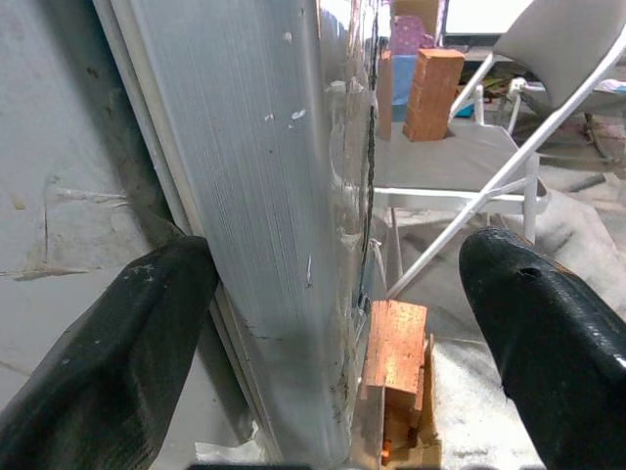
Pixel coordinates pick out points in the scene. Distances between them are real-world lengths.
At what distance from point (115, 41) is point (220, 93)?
0.78 inches

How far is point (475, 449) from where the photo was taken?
2.690 ft

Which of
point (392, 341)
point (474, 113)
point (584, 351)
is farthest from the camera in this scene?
point (474, 113)

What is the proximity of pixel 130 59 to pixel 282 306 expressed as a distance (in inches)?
2.39

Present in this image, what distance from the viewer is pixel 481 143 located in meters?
1.007

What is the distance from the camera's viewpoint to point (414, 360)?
77.6 centimetres

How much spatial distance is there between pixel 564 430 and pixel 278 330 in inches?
2.50

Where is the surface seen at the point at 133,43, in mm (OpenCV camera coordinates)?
(-31, -33, 67)

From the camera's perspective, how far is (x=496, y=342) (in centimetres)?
8.3

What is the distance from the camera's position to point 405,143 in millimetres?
1015

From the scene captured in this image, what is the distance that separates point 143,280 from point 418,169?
34.85 inches

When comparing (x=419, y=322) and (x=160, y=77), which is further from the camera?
(x=419, y=322)

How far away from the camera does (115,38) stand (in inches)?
2.65

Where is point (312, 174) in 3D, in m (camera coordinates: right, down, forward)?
(-0.001, -0.012, 0.077)

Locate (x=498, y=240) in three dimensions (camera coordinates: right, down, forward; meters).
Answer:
(0.043, 0.001, 0.092)

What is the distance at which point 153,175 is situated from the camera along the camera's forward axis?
3.37 inches

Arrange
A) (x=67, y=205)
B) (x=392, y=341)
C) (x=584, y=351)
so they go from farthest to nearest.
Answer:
(x=392, y=341), (x=67, y=205), (x=584, y=351)

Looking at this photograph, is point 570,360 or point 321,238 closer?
point 570,360

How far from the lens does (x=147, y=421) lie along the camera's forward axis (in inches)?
2.63

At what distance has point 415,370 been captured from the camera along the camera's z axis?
2.493ft

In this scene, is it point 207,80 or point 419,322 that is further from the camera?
point 419,322

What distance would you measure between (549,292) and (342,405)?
0.268 ft

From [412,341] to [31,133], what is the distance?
31.95 inches
